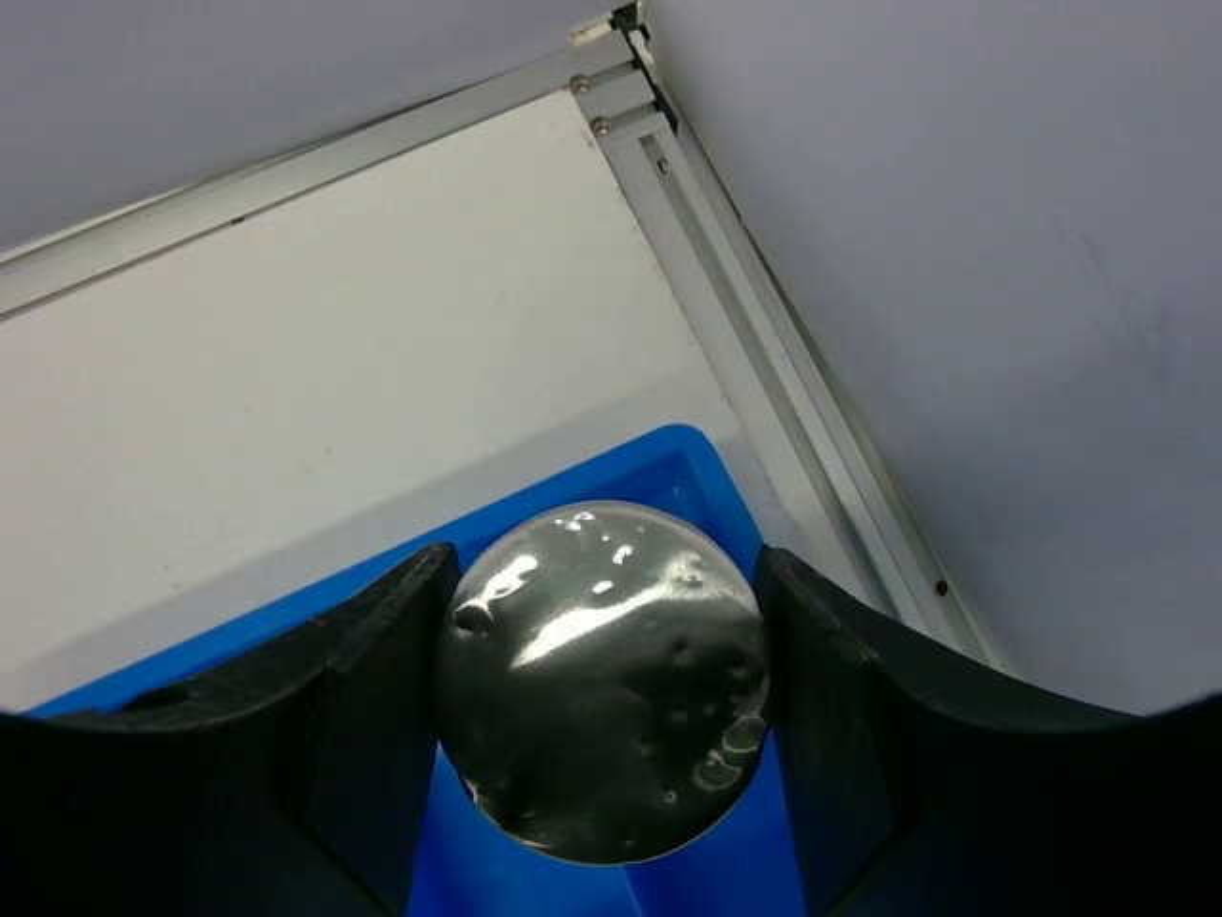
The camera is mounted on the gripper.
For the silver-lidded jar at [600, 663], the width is 5.2 centimetres.
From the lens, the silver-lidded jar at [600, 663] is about 11.4 centimetres away.
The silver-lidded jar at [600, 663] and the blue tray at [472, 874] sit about 25.3 centimetres from each other.
